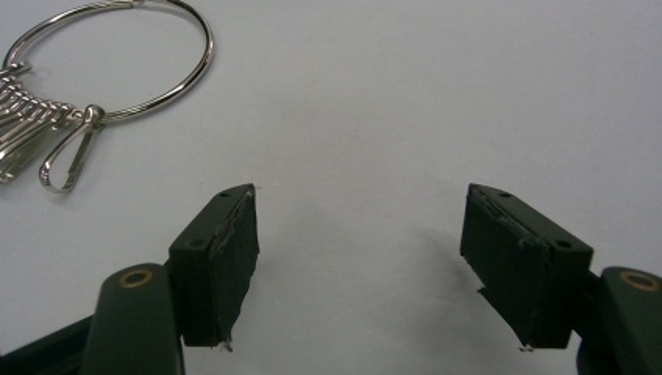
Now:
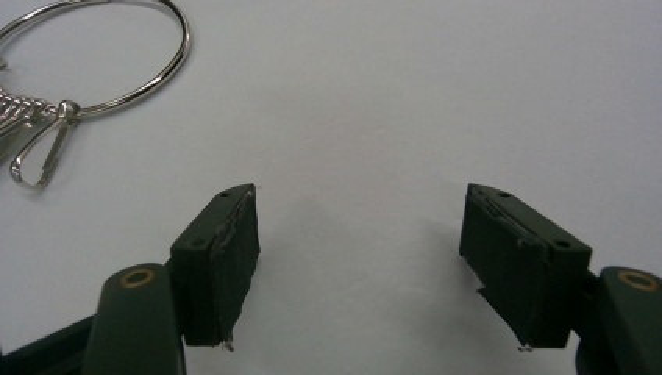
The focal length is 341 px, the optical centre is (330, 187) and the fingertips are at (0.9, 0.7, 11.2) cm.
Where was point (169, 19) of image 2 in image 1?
[192, 26]
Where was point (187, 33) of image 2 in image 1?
[210, 41]
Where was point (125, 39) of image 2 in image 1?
[148, 45]
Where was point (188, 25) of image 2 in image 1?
[211, 33]
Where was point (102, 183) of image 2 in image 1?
[127, 188]
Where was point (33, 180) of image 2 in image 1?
[59, 184]
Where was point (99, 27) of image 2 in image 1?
[122, 32]
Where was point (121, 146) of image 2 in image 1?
[145, 151]
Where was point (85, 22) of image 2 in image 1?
[109, 27]
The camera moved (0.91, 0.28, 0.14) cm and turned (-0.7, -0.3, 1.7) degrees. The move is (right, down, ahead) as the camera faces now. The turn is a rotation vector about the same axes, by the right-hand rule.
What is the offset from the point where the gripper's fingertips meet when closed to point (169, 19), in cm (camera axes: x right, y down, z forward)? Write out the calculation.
Same point in image 1: (192, 26)
Lens distortion: small
With the camera's turn undone = (192, 26) rotated by (0.7, 0.3, -1.7) degrees = (188, 25)
Disparity in x = 188 - 169 = 19 px
Pixels from centre = 188 - 330 = -142 px
Depth = (focal length × move right - pixels from centre × move ahead) / disparity = (341 × 0.91 - (-142) × 0.14) / 19 = (310.31 - (-19.88)) / 19 = 330.19 / 19 = 17.4 cm
Right of the camera = (x - centre x) × depth / focal length = (169 - 330) × 17.4 / 341 = -8.2 cm
Down from the camera = (y - centre y) × depth / focal length = (19 - 187) × 17.4 / 341 = -8.6 cm
Offset = (right, down, depth) - fingertips = (-8.2, -8.6, 17.4) - (0.9, 0.7, 11.2) = (-9.1, -9.3, 6.2) cm
Between the fingers? no
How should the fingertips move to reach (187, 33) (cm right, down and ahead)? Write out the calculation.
Same point in image 1: (210, 41)
Lens distortion: small
With the camera's turn undone = (210, 41) rotated by (0.7, 0.3, -1.7) degrees = (207, 40)
Disparity in x = 207 - 187 = 20 px
Pixels from centre = 207 - 330 = -123 px
Depth = (focal length × move right - pixels from centre × move ahead) / disparity = (341 × 0.91 - (-123) × 0.14) / 20 = (310.31 - (-17.22)) / 20 = 327.53 / 20 = 16.4 cm
Right of the camera = (x - centre x) × depth / focal length = (187 - 330) × 16.4 / 341 = -6.9 cm
Down from the camera = (y - centre y) × depth / focal length = (33 - 187) × 16.4 / 341 = -7.4 cm
Offset = (right, down, depth) - fingertips = (-6.9, -7.4, 16.4) - (0.9, 0.7, 11.2) = (-7.8, -8.1, 5.2) cm
Between the fingers? no
